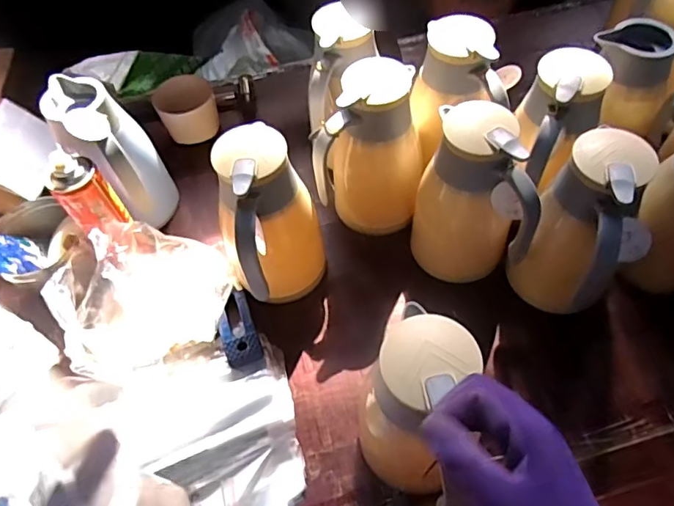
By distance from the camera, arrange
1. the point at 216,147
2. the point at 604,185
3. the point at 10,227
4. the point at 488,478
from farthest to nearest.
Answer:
1. the point at 10,227
2. the point at 216,147
3. the point at 604,185
4. the point at 488,478

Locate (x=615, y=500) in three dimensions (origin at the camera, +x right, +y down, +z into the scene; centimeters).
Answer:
(32.8, 29.1, 60.0)

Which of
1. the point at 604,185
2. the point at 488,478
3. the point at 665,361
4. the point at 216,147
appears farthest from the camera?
the point at 665,361

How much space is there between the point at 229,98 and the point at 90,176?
0.42 meters

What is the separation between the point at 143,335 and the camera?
0.71 meters

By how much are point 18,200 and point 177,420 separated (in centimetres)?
42.2

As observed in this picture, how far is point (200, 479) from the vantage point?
2.013 ft

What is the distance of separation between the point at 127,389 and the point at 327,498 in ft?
0.99

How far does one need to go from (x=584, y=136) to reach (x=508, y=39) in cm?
72.8

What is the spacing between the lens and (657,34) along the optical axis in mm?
734

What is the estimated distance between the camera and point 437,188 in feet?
2.22

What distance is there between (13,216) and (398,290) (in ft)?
1.95

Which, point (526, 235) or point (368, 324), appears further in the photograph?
point (368, 324)

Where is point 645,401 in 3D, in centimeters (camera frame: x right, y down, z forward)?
(39.8, 19.1, 65.6)

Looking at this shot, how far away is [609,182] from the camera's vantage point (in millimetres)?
544

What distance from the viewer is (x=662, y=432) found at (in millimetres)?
621

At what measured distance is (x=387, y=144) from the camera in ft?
2.35

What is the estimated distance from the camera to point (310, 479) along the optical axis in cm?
63.2

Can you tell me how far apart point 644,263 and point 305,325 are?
0.48 m

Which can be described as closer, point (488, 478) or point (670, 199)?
point (488, 478)

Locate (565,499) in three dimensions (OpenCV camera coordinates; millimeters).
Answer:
(127, 137, 283)

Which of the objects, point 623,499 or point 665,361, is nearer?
point 623,499

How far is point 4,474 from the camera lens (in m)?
0.70
